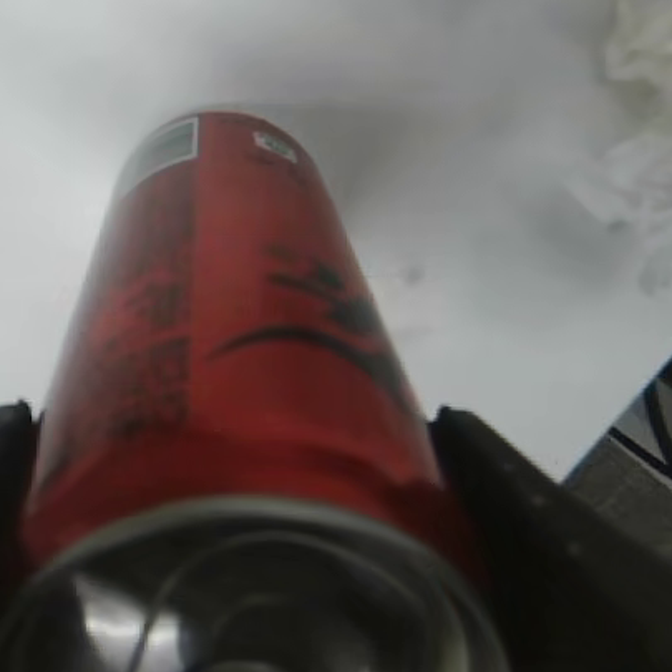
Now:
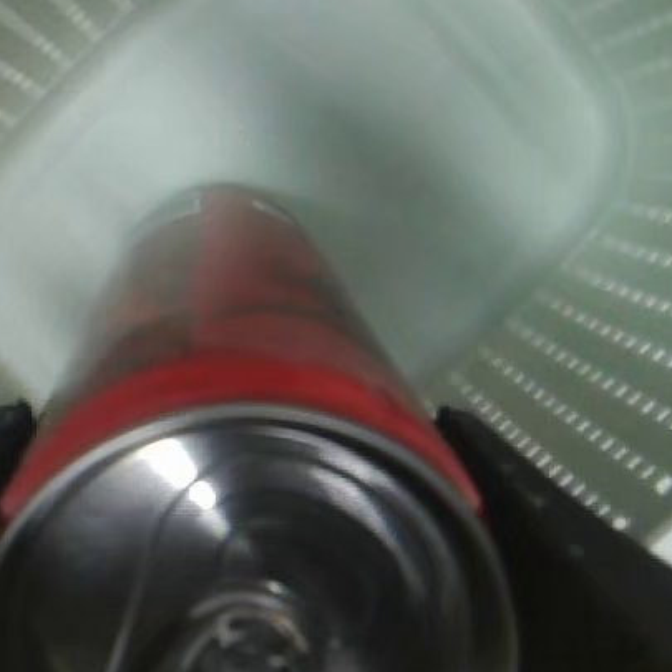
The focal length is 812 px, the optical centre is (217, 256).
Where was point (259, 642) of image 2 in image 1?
moved
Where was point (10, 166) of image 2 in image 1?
out of view
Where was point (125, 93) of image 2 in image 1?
out of view
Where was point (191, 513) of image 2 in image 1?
moved
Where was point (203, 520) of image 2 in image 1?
moved
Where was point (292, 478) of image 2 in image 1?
moved
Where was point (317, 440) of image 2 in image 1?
moved
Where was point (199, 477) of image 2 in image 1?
moved
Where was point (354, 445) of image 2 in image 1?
moved
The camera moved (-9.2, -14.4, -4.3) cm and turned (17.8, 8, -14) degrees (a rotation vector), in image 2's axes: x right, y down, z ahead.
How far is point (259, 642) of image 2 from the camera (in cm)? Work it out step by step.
In image 1: it moved, so can't triangulate
Estimated depth ≈ 7.5 cm
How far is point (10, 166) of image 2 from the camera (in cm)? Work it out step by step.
In image 1: out of view, so can't triangulate
Estimated depth ≈ 22.1 cm
